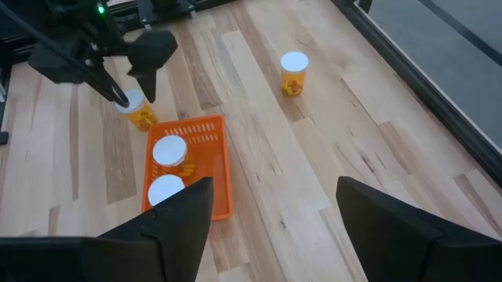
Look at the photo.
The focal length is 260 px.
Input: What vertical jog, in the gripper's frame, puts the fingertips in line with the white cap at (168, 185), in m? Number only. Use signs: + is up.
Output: -0.11
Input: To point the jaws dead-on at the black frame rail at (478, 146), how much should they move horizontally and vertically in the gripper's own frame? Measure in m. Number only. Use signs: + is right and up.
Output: [+0.32, -0.08]
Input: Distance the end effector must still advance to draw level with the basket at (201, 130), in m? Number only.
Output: 0.28
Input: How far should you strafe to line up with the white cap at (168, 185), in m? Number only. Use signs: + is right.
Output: -0.11
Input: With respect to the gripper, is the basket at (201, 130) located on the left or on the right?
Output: left
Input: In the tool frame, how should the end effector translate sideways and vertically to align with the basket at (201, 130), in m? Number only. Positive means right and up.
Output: [-0.09, -0.06]
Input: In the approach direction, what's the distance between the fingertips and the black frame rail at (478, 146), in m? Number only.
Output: 0.25
